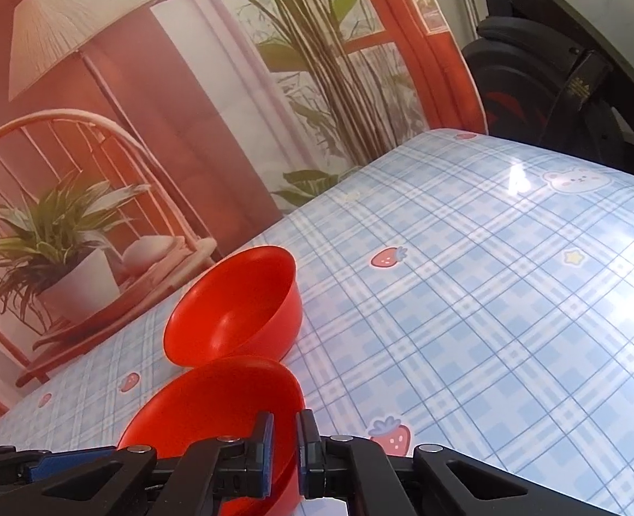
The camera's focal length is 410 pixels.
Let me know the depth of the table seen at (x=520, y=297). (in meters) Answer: approx. 0.236 meters
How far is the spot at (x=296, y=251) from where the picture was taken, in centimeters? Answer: approx. 39.9 centimeters
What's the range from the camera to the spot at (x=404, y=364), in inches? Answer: approx. 9.4 inches
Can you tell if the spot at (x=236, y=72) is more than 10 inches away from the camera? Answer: yes
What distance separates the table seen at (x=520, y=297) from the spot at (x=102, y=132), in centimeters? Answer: approx. 52.6 centimeters
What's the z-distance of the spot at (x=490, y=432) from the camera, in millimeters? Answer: approx. 180 millimeters
